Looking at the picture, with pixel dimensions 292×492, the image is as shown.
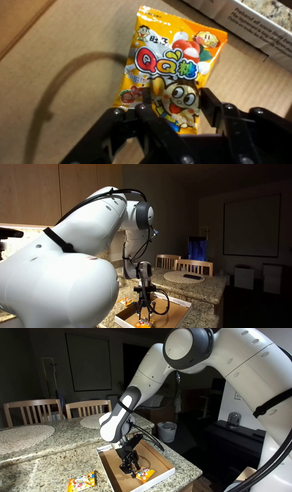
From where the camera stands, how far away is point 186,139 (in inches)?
3.69

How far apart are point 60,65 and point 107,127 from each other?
112mm

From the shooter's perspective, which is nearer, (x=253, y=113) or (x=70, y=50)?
(x=253, y=113)

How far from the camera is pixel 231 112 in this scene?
0.12m

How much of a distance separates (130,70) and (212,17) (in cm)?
10.9

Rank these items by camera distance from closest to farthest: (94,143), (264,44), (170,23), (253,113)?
1. (94,143)
2. (253,113)
3. (170,23)
4. (264,44)

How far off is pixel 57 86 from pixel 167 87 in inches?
4.48

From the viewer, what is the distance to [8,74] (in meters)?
0.17

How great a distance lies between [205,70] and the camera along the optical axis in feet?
0.49

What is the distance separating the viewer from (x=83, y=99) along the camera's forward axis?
0.17 meters

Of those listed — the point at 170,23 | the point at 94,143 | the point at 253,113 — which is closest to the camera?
the point at 94,143

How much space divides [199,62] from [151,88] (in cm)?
4.8

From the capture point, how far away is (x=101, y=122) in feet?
0.35

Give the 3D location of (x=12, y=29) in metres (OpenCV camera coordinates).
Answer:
(-0.138, -0.054, 0.172)

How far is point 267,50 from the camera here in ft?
0.57

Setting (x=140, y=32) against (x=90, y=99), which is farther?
(x=90, y=99)

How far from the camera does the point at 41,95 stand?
172 millimetres

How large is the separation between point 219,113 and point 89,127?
0.399ft

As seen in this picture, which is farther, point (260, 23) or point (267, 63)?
point (267, 63)

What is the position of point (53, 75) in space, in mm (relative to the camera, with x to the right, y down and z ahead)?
(-98, -7, 175)

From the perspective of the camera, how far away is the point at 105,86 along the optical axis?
17.4cm

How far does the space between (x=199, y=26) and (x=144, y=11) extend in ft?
0.16

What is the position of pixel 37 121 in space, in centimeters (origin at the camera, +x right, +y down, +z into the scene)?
(-11.0, 4.0, 16.7)
